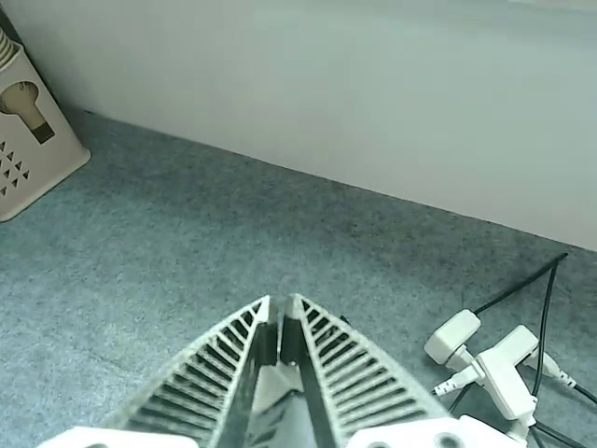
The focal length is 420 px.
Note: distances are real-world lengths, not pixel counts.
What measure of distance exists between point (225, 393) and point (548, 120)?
404 mm

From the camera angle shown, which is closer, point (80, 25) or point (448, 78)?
point (448, 78)

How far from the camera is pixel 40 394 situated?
44.8cm

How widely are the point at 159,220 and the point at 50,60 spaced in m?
0.314

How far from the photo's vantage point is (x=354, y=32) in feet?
1.295

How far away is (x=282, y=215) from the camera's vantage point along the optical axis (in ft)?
1.818

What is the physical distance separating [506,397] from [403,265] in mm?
184

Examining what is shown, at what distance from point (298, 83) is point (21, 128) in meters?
0.370

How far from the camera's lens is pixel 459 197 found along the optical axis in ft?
1.683

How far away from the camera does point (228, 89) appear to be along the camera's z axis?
52.7 centimetres

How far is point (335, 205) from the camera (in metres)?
0.555

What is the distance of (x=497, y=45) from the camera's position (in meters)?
0.352

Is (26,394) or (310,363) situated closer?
(310,363)

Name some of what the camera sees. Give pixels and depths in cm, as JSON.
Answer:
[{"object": "white adapter", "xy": [504, 368], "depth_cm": 36.6}, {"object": "beige perforated box", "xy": [27, 121], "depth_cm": 55.0}]

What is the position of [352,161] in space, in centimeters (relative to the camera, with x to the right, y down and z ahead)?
(5.4, -8.0, 53.9)

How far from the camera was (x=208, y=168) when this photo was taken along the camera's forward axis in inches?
23.89

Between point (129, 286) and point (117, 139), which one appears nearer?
point (129, 286)

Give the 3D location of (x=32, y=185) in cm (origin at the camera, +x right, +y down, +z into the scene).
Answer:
(-39.3, -5.6, 59.8)
